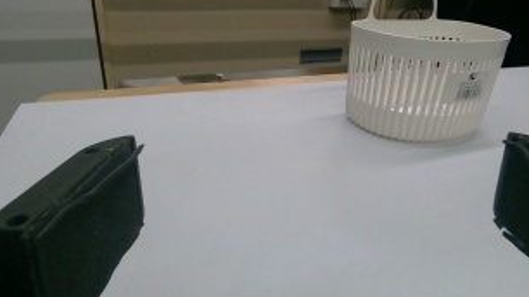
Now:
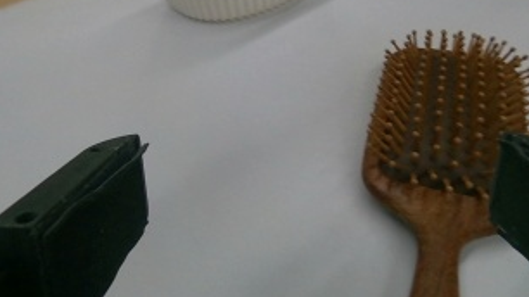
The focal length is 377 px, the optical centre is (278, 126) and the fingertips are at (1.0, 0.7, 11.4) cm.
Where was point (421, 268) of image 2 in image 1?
out of view
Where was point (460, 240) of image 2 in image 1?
out of view
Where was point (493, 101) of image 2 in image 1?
out of view
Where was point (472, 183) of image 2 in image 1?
out of view
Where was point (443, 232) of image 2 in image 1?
out of view
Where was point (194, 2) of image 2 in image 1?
[380, 118]
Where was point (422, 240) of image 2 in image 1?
out of view
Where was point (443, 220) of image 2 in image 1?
out of view
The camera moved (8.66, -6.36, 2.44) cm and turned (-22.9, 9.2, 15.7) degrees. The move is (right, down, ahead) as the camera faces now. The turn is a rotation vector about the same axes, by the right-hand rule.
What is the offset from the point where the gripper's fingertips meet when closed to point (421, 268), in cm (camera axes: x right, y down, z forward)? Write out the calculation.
Same point in image 1: out of view, so can't triangulate
Depth by eye ≈ 15.9 cm
Right of the camera = (x - centre x) * depth / focal length = (421 - 278) * 15.9 / 377 = 6.0 cm
Down from the camera = (y - centre y) * depth / focal length = (268 - 126) * 15.9 / 377 = 6.0 cm
Offset = (right, down, depth) - fingertips = (6.0, 6.0, 15.9) - (1.0, 0.7, 11.4) = (5.0, 5.3, 4.5) cm
Would closing now pinch that exact spot? no
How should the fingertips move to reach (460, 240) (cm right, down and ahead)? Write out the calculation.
Same point in image 1: out of view, so can't triangulate
Depth by eye ≈ 16.5 cm
Right of the camera = (x - centre x) * depth / focal length = (460 - 278) * 16.5 / 377 = 8.0 cm
Down from the camera = (y - centre y) * depth / focal length = (240 - 126) * 16.5 / 377 = 5.0 cm
Offset = (right, down, depth) - fingertips = (8.0, 5.0, 16.5) - (1.0, 0.7, 11.4) = (7.0, 4.3, 5.1) cm
Would closing now pinch that exact spot? no
